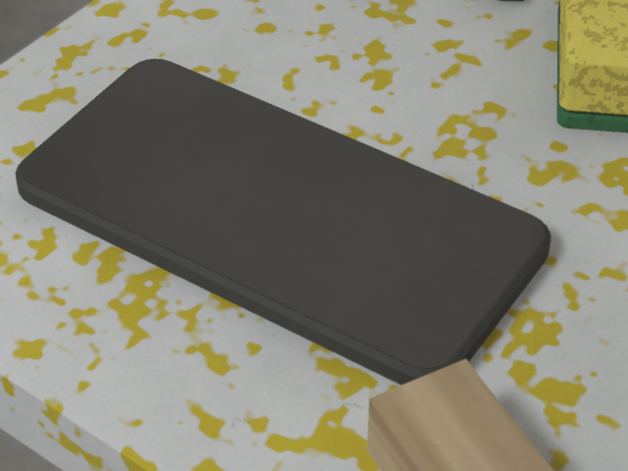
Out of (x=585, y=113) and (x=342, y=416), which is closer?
(x=342, y=416)

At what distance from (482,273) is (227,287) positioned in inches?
2.66

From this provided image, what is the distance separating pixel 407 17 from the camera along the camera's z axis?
1.688ft

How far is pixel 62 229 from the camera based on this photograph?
0.45 meters

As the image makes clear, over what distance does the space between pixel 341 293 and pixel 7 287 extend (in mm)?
91

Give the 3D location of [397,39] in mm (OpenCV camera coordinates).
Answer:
(27, -62, 506)

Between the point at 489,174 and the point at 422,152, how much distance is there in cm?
2.1

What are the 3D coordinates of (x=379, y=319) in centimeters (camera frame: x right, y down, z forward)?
(1.7, 2.2, 41.0)

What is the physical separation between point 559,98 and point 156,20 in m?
0.13

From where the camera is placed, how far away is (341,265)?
42.3cm

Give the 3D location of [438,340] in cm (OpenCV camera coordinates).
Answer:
(3.2, 2.7, 40.5)

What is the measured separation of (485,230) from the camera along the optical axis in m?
0.43

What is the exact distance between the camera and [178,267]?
0.43m

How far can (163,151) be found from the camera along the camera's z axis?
0.46m

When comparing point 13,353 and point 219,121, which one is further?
point 219,121

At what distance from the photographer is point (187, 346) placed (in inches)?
16.29

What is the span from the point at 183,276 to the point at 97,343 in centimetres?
3.1

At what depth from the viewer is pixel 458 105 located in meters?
0.48

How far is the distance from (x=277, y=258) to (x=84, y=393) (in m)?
0.06

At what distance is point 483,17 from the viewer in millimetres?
515

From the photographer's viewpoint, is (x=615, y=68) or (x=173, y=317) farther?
(x=615, y=68)
